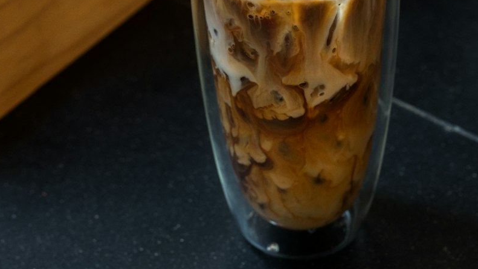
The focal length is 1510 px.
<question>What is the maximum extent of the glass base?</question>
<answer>about 4.8 cm</answer>
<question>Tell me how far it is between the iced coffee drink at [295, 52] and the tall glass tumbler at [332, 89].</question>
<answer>about 2.5 cm</answer>
